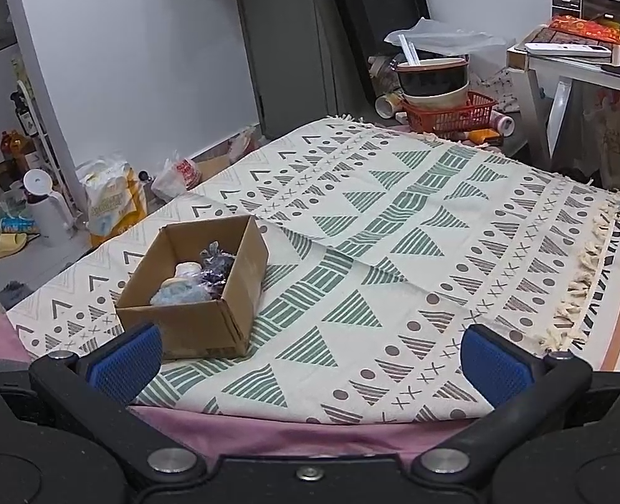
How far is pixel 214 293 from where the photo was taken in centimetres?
61.9

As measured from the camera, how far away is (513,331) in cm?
52.7

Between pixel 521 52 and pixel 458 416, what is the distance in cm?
64.1

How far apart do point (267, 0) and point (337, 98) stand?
20.57 inches

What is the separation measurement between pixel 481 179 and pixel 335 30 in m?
0.589

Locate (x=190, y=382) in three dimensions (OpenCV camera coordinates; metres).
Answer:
(-0.144, 0.159, 0.538)

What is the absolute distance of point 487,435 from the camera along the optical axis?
2.52 inches

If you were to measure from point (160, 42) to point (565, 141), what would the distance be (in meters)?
1.510

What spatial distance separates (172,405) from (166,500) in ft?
1.700

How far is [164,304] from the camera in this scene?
22.91 inches

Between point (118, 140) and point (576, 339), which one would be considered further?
point (118, 140)

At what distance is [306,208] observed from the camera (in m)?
0.851

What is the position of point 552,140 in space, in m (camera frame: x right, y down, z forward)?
(0.637, -0.282, 1.076)

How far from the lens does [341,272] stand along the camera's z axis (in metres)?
0.683

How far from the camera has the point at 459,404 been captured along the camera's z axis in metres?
0.469

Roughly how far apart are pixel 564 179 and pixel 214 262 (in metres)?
0.647

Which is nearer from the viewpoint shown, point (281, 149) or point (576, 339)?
point (576, 339)

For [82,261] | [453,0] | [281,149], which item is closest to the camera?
[82,261]

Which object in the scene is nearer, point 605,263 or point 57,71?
point 605,263

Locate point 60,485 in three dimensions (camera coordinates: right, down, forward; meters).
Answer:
(-0.032, 0.031, 0.048)

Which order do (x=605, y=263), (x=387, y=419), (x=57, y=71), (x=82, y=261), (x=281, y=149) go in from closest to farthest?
(x=387, y=419)
(x=605, y=263)
(x=82, y=261)
(x=281, y=149)
(x=57, y=71)

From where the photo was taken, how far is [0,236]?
1.690 metres

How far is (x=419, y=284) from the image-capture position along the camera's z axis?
2.090 ft
